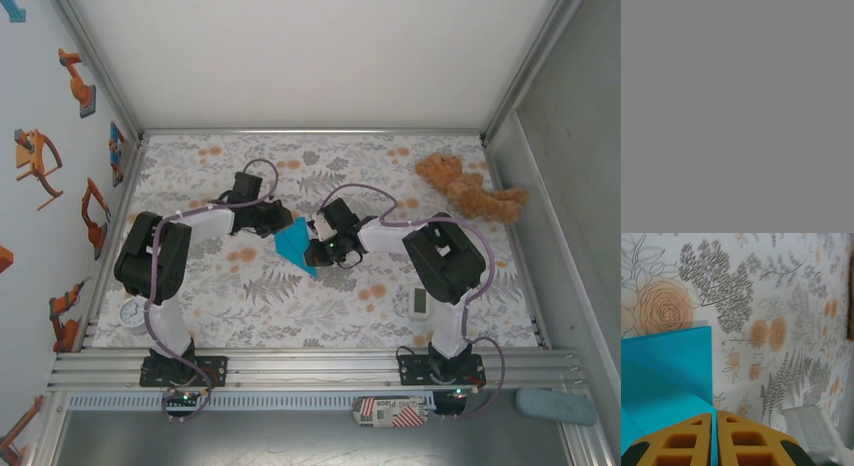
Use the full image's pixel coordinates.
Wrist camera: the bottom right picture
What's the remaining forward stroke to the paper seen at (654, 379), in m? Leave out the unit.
0.021

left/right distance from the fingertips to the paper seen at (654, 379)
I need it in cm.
left: 3.4

